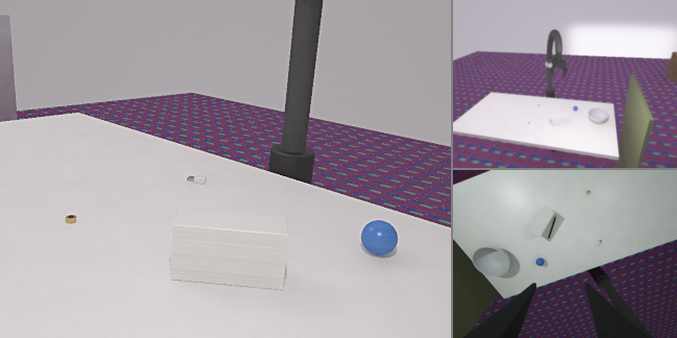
(1) Find the real distance, not the image one, between the nut at pixel (589, 191) and the surface at (656, 259).
Solution: 194.6 cm.
(2) Is the gap between the camera and the ball at pixel (540, 261) smaller than 21 cm? (yes/no)
Solution: No.
(3) distance camera the pencil at pixel (551, 228)
Solution: 41.6 cm.
(4) Find the depth of the nut at pixel (589, 191).
Solution: 37.9 cm.
(5) What distance is the bowl at pixel (491, 261) from the camera at?
Solution: 44.4 cm.
(6) how far away is the surface at (477, 265) from the camera in this shot
Solution: 39.8 cm.
(7) quick check: the surface at (573, 322) or the plug at pixel (599, 242) closer to cam?
Solution: The plug at pixel (599, 242).
(8) Answer this for the image: the surface at (652, 218) closer to the camera than the surface at (569, 331)? (yes/no)
Solution: Yes.
